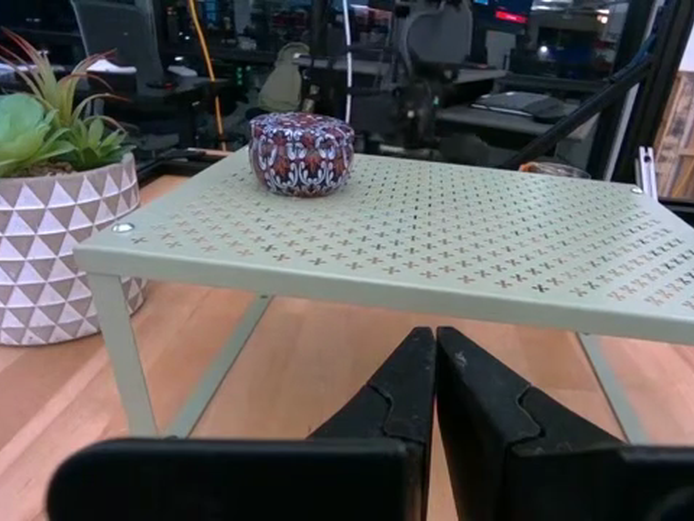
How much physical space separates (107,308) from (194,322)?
184 millimetres

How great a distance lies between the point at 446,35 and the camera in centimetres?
43.6

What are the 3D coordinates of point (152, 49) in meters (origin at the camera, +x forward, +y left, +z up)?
(1.872, 0.746, 0.812)

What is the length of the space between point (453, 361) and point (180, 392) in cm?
27.7

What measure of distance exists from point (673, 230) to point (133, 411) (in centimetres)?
31.2

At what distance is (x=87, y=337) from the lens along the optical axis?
1.214 feet

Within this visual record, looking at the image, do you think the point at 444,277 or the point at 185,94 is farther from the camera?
the point at 185,94

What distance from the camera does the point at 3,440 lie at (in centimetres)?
27.8

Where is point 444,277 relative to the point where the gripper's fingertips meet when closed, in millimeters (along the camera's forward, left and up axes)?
(83, -21, 13)

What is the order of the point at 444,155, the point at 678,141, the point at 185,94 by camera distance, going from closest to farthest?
1. the point at 444,155
2. the point at 185,94
3. the point at 678,141

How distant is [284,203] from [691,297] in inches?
7.84

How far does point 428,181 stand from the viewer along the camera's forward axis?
0.313 metres

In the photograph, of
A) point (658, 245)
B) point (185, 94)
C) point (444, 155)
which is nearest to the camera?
point (658, 245)

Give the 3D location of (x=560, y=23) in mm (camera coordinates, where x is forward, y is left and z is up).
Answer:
(2620, -1241, 1377)

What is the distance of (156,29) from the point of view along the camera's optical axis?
184.0 cm

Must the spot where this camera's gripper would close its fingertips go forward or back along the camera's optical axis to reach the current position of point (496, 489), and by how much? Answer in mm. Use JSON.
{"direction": "back", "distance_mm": 47}

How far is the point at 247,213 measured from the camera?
24.0cm

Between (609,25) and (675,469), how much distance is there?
3293 mm

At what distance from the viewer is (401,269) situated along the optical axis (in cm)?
19.4

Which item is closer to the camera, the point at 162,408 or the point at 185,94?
the point at 162,408

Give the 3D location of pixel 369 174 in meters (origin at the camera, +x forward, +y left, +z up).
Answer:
(0.316, -0.016, 0.058)

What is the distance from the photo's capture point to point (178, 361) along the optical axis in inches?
13.70

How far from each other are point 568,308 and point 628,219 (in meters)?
0.139

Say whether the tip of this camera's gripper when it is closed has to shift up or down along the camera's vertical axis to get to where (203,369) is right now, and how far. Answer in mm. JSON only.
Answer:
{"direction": "down", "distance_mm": 57}

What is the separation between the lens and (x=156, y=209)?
23.9 cm

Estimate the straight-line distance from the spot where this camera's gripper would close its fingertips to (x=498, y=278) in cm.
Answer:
9.7

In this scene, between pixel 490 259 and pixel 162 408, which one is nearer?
pixel 490 259
